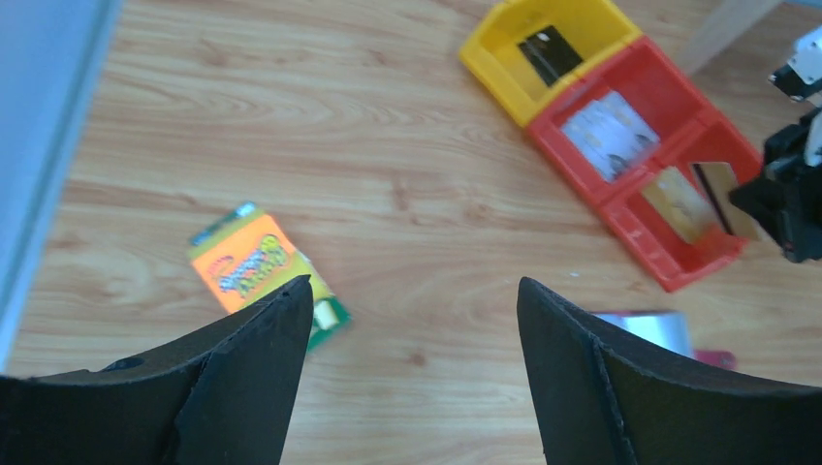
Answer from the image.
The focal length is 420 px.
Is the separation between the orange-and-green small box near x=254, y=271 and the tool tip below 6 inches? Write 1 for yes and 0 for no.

0

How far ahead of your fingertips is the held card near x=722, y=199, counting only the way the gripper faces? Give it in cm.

Approximately 19.8 centimetres.

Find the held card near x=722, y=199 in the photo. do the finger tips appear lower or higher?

Lower.

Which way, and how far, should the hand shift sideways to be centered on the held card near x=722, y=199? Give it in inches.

11.5 inches to the right.

